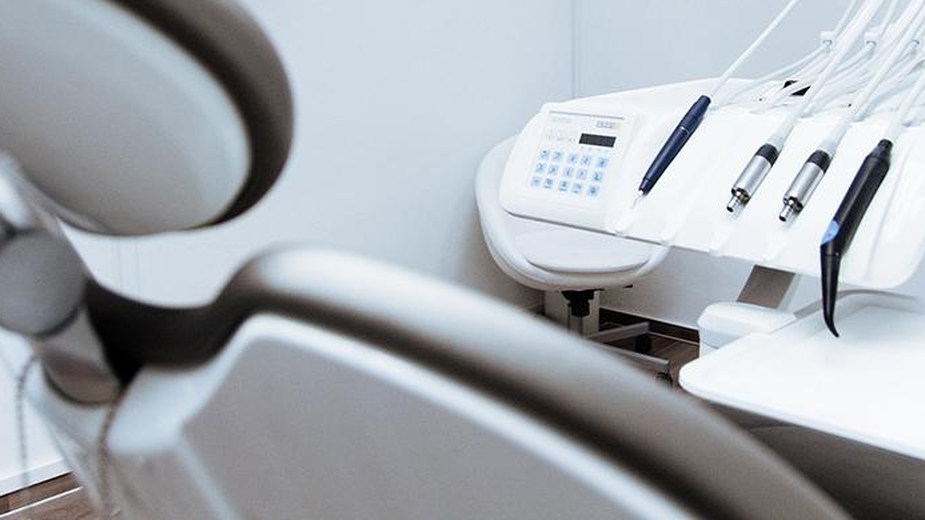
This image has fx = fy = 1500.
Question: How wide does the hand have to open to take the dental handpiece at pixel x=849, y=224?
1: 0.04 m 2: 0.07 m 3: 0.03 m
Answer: 3: 0.03 m

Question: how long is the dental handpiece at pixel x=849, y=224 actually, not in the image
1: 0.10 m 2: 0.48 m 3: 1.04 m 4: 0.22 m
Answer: 4: 0.22 m

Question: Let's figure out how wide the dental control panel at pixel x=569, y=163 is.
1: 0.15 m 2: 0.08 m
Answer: 1: 0.15 m

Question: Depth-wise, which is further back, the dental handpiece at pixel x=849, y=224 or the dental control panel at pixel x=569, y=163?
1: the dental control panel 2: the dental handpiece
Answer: 1: the dental control panel

